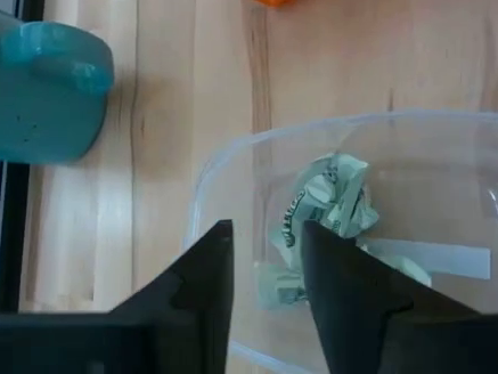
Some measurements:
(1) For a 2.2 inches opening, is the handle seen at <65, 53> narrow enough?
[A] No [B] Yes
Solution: [B] Yes
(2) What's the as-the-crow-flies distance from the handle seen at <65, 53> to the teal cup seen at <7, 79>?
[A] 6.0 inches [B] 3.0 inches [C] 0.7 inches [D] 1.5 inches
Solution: [D] 1.5 inches
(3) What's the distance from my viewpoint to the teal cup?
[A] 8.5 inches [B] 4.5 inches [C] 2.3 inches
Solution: [A] 8.5 inches
